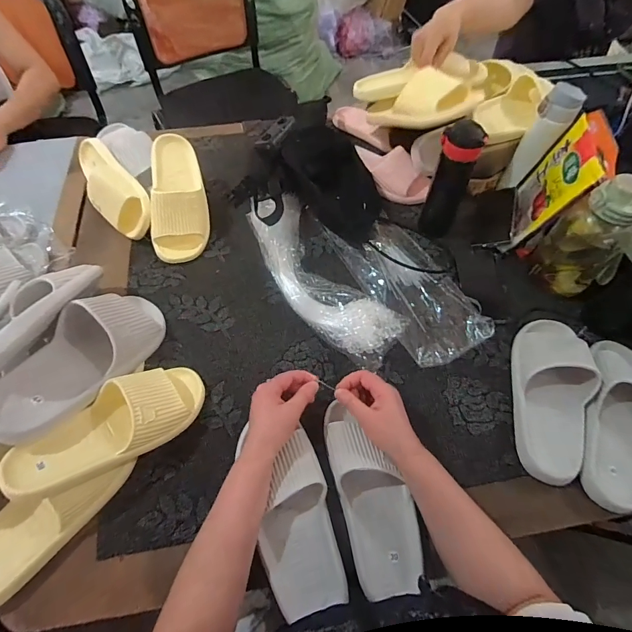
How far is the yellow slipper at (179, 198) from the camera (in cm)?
73.0
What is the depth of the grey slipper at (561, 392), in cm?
57.4
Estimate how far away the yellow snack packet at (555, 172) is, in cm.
69.8
